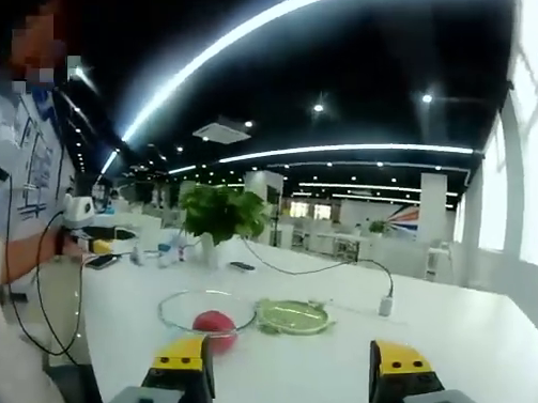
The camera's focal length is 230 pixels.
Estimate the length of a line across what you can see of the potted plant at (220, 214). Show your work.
True size ≈ 26.8 cm
Opposite edges: (194, 235), (251, 192)
Size in the image = √((251 − 194)² + (235 − 192)²) = 71 px
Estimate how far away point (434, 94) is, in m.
2.139
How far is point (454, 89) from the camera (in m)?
1.887
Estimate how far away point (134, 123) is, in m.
3.226
